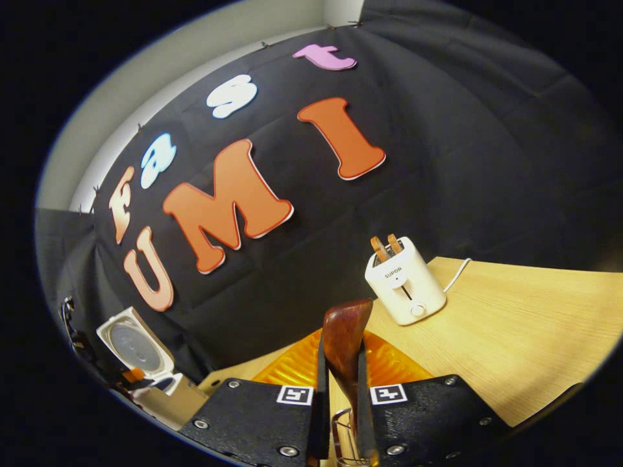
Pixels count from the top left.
Input: Estimate how far from the lens the spot at <295, 176> is. A rough figure will do.
Output: It's about 539 mm away.
Input: Using depth, how far is the spot at <244, 195> from the black back cloth seen at <473, 162>? A rough figure will do. (Use "null" if it's out of view.)
Output: 649 mm or so.
Input: How far from the camera would you say the spot at <369, 242> is? A rough figure will do.
Output: Roughly 569 mm from the viewpoint.
